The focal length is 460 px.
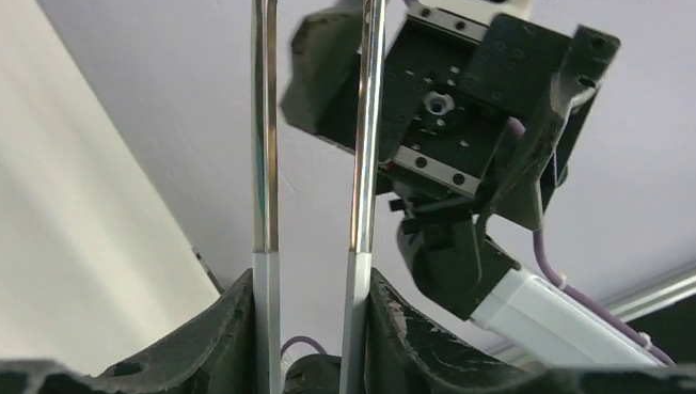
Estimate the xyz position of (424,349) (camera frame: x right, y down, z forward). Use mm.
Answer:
(14, 28, 83)

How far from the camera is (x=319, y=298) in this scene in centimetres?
69.8

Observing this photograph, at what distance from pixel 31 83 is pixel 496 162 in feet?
1.334

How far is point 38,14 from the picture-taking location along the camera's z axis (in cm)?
47.2

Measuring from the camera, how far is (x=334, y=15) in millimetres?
179

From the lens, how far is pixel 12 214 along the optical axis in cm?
30.9

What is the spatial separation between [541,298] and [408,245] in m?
0.106

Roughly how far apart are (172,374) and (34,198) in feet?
1.139

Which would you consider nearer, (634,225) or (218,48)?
(218,48)

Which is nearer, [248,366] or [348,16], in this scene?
[248,366]

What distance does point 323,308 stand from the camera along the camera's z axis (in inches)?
27.69

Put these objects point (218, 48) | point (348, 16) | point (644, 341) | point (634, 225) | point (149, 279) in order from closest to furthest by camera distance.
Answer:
point (348, 16)
point (644, 341)
point (149, 279)
point (218, 48)
point (634, 225)

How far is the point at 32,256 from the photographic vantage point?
30.9 centimetres

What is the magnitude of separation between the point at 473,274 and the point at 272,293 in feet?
0.746

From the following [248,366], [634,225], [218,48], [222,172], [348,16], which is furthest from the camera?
[634,225]

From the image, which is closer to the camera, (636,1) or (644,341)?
(644,341)

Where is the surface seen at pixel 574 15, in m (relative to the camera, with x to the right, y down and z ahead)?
(0.279, -0.223, 0.597)

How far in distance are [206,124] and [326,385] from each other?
39.0 centimetres

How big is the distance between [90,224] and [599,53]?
0.390m

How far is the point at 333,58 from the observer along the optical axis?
0.194 metres

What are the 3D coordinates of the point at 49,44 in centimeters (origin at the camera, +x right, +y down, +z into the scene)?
(-31.0, -15.9, 46.4)

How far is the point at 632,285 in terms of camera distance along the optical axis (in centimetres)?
72.0

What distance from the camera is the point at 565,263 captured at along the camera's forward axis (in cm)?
70.1
